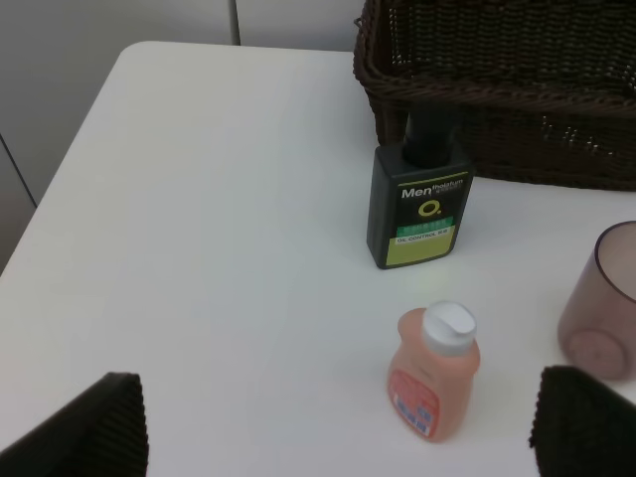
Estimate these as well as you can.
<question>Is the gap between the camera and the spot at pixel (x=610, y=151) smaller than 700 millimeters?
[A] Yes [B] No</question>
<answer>A</answer>
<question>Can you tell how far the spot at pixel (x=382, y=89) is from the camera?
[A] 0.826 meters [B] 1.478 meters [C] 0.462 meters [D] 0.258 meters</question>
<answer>C</answer>
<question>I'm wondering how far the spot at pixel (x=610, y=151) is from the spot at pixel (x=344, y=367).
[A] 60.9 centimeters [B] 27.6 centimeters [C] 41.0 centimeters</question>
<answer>B</answer>
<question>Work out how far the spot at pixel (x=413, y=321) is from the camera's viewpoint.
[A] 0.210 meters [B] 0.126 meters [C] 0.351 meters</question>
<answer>C</answer>
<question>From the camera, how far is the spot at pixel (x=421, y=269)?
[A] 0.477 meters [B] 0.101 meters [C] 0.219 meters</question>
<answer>A</answer>
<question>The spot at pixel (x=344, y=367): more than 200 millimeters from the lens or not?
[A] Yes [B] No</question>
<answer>A</answer>
